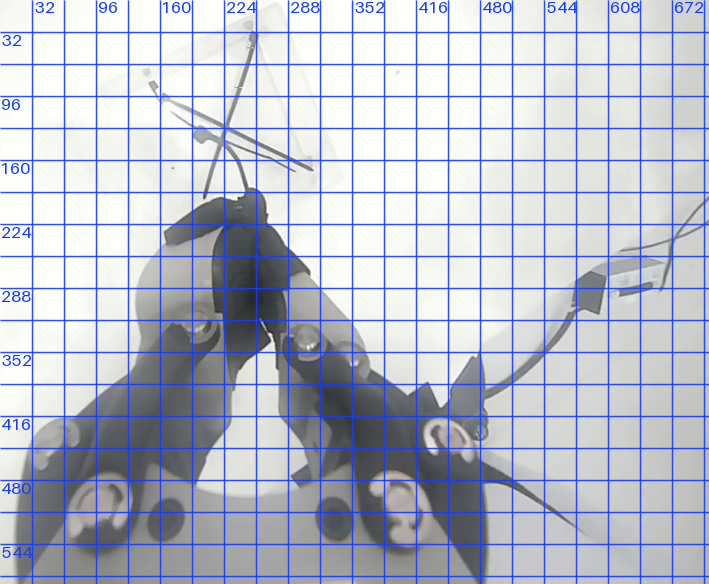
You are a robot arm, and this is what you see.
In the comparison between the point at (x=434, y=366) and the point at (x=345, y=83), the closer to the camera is the point at (x=345, y=83).
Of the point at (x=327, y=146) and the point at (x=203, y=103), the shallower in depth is the point at (x=203, y=103).
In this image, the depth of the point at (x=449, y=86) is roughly 0.263 m.
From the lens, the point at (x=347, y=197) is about 0.258 m away.
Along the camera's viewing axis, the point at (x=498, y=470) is 0.456 m out.
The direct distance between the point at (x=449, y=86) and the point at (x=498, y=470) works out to 0.367 m.
